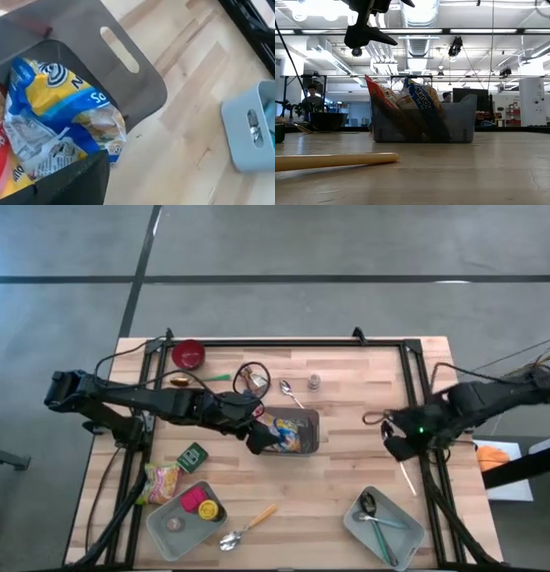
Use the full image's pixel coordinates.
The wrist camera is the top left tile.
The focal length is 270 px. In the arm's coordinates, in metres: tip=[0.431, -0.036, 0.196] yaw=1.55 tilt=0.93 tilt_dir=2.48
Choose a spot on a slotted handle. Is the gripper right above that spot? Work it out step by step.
Slotted handle: at (117, 59)
Where the gripper would land: (51, 189)
Gap right in the picture ~ 0.035 m
Gap up in the picture ~ 0.136 m
Picture right, in the arm's axes = (cos(yaw), sin(yaw)) = (cos(1.55), sin(1.55)) = (0.021, 1.000)
Picture up, in the arm's axes = (-sin(yaw), cos(yaw)) = (-1.000, 0.021)
Move = gap right * picture right + gap up * picture up = 0.035 * (0.021, 1.000) + 0.136 * (-1.000, 0.021) = (-0.135, 0.038) m
Target = tip + move = (0.431, -0.036) + (-0.135, 0.038) = (0.296, 0.002) m
Length of the move = sqrt((-0.135)**2 + 0.038**2) = 0.140 m
Lined up (within 0.02 m)? 0.140 >= 0.02, so no
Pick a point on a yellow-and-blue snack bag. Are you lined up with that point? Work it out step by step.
Yellow-and-blue snack bag: at (63, 123)
Where the gripper would land: (51, 189)
Gap right in the picture ~ -0.025 m (as if seen from straight overhead; perspective puts the point's pixel right of the landing spot)
Gap up in the picture ~ 0.037 m
Picture right, in the arm's axes = (cos(yaw), sin(yaw)) = (cos(1.55), sin(1.55)) = (0.021, 1.000)
Picture up, in the arm's axes = (-sin(yaw), cos(yaw)) = (-1.000, 0.021)
Move = gap right * picture right + gap up * picture up = -0.025 * (0.021, 1.000) + 0.037 * (-1.000, 0.021) = (-0.038, -0.024) m
Target = tip + move = (0.431, -0.036) + (-0.038, -0.024) = (0.393, -0.060) m
Length of the move = sqrt((-0.038)**2 + (-0.024)**2) = 0.045 m
Lined up (within 0.02 m)? 0.045 >= 0.02, so no
